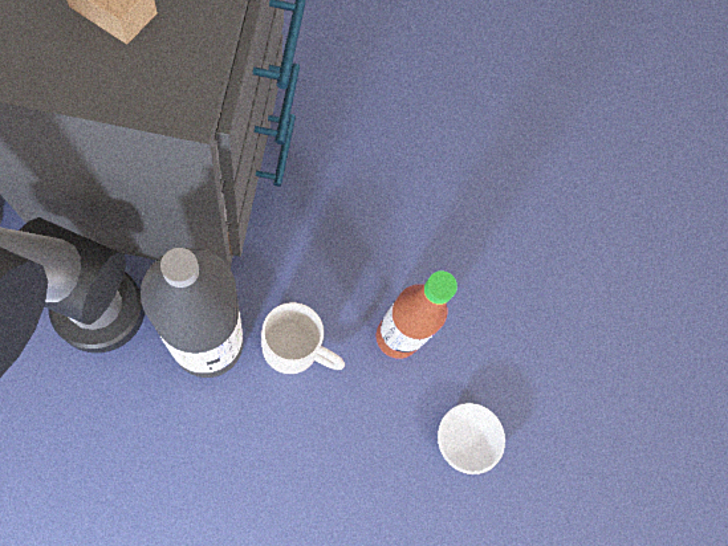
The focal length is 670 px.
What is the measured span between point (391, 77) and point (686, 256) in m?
0.508

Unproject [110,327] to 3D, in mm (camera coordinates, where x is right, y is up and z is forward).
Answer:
(-305, -66, 802)

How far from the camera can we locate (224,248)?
0.790 metres

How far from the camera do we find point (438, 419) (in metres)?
0.860

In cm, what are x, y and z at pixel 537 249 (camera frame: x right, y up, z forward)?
(24.7, 3.3, 95.6)

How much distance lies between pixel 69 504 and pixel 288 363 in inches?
11.79

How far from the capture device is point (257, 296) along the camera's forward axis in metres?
0.876

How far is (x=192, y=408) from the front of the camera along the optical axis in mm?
820

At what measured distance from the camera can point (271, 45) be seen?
76.9cm

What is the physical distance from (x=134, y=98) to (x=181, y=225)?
20.5 centimetres

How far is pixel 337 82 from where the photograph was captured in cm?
99.4

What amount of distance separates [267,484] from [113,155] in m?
0.428

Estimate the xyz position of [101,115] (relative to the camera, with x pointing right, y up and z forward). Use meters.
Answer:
(-0.215, 0.129, 0.550)

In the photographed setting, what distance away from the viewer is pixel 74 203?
2.383ft

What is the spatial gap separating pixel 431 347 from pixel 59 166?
19.59 inches

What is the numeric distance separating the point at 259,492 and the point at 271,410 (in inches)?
3.89

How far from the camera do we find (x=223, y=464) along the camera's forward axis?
80.5 cm

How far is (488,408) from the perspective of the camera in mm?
874
